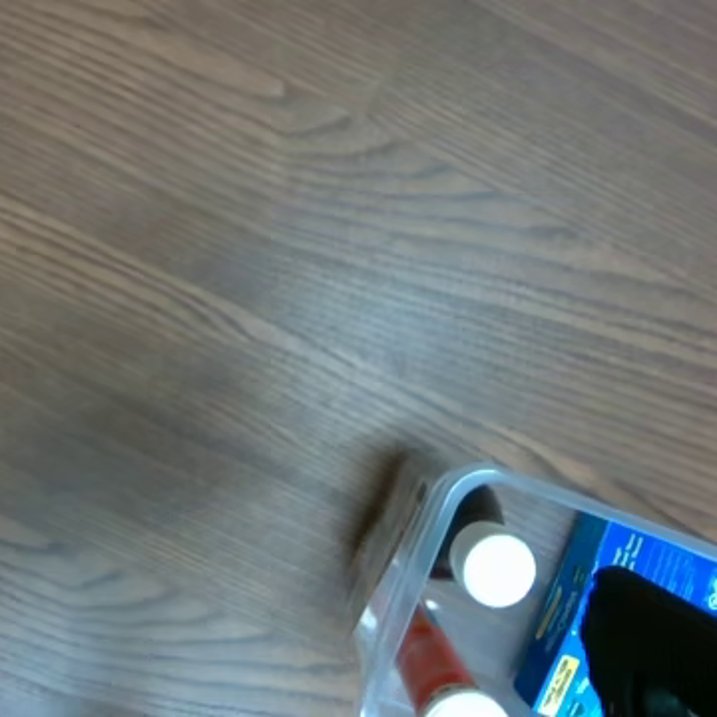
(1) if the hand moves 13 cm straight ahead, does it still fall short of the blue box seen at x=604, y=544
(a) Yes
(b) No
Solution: (a) Yes
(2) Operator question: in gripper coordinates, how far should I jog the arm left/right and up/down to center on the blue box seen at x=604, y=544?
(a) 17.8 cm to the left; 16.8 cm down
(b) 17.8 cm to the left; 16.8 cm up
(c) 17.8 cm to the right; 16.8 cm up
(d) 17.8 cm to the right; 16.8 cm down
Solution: (d) 17.8 cm to the right; 16.8 cm down
